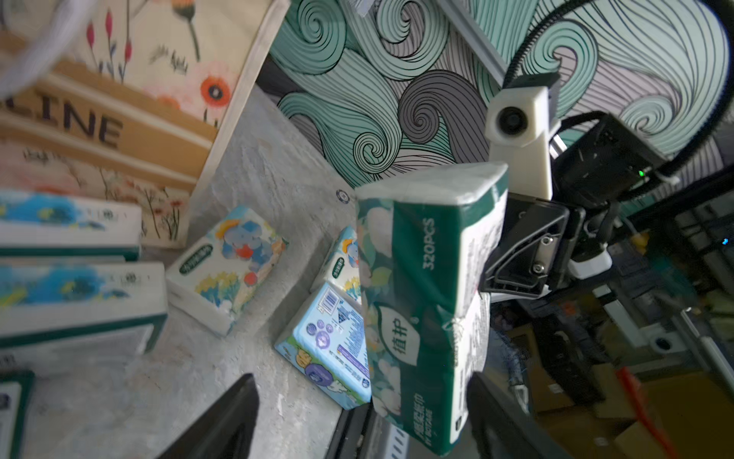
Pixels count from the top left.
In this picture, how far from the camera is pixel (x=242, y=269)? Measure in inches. around 12.6 inches
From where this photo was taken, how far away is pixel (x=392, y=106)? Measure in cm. around 65.4 centimetres
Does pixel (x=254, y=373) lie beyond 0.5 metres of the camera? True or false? false
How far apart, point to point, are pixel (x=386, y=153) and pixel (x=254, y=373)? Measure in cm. around 57.6 centimetres
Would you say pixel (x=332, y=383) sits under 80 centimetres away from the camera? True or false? true
